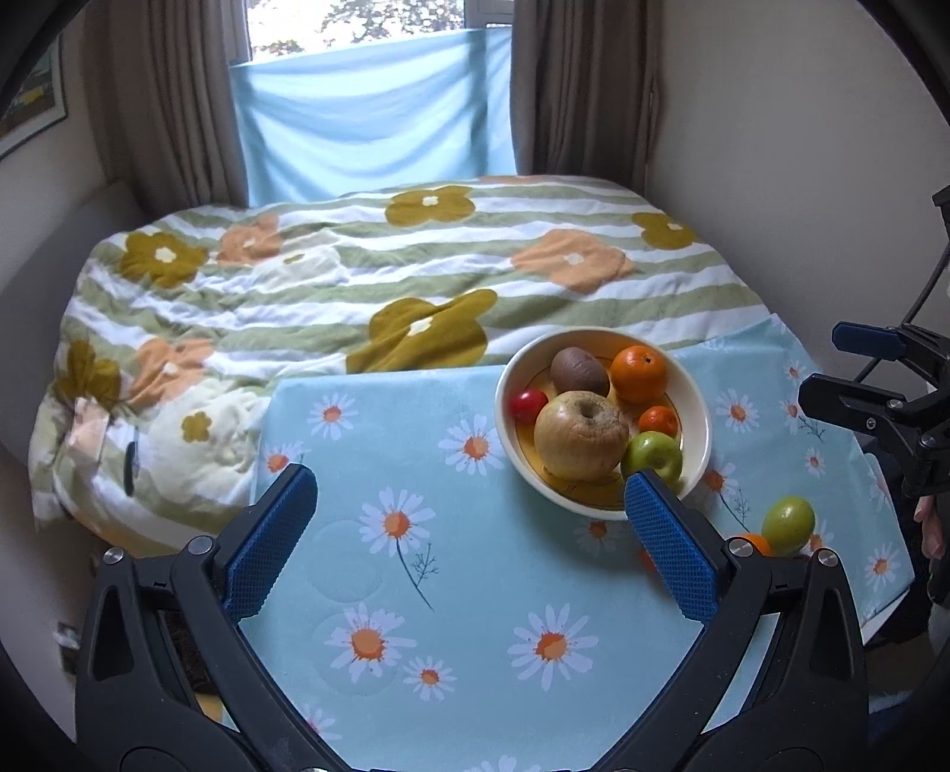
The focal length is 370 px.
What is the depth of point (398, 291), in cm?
76.5
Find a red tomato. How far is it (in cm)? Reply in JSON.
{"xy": [529, 403], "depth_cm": 30.5}
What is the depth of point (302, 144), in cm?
115.0
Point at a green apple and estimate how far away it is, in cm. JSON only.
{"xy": [654, 451], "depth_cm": 24.1}
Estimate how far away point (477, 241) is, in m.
0.875
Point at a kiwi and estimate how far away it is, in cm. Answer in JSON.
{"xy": [575, 371], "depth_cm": 31.5}
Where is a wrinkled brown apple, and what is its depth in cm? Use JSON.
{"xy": [582, 432], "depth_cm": 24.1}
